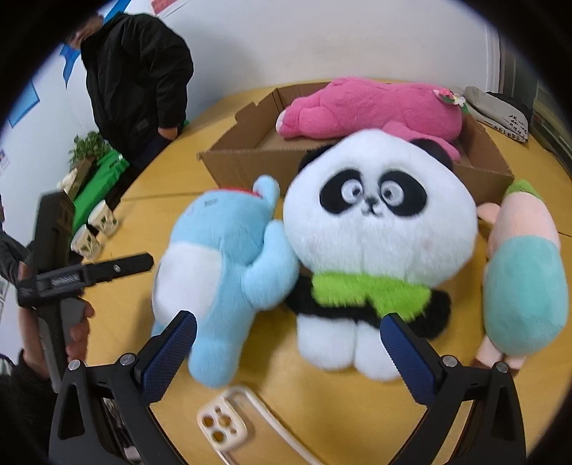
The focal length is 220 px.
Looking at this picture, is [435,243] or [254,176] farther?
[254,176]

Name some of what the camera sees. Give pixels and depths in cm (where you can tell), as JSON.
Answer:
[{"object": "panda plush", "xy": [375, 229], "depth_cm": 13.0}, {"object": "open cardboard box", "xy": [243, 161], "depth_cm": 28.0}, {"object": "dark jacket", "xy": [136, 82]}]

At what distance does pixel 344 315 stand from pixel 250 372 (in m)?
0.112

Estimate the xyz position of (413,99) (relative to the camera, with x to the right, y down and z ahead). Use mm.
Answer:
(208, -241, 260)

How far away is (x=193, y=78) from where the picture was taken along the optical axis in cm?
82.6

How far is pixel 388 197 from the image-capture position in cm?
12.9

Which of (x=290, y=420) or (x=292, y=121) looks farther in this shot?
(x=292, y=121)

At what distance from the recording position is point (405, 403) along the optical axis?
13.6cm

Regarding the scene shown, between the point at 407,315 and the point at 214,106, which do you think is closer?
the point at 407,315

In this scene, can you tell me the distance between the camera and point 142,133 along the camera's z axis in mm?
568

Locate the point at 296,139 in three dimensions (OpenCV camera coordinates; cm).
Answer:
(1.9, -20.9, 40.3)

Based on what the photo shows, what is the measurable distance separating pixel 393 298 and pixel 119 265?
0.735 feet

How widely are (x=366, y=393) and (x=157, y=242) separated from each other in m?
0.379

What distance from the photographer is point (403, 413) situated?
130 millimetres

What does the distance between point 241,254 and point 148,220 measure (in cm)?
32.5

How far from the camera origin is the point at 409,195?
0.411ft

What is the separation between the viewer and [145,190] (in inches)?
19.17

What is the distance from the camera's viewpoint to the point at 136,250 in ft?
1.147
